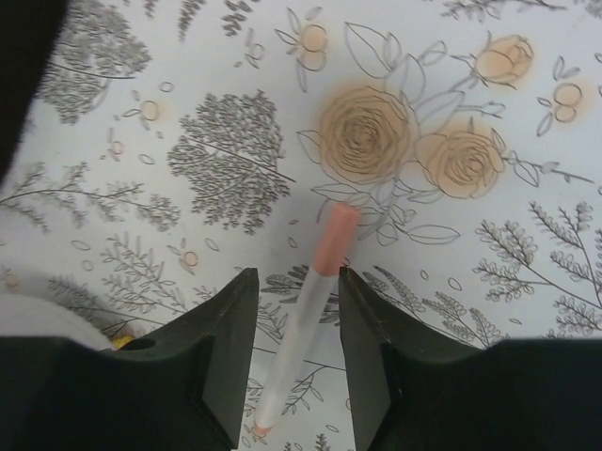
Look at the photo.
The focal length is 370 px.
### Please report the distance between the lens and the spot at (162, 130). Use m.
0.171

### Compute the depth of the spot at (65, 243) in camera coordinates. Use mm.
197

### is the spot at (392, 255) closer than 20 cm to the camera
Yes.

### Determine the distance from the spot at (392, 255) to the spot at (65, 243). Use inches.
6.7

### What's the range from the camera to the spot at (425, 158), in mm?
148

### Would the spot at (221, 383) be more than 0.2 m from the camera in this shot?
No.

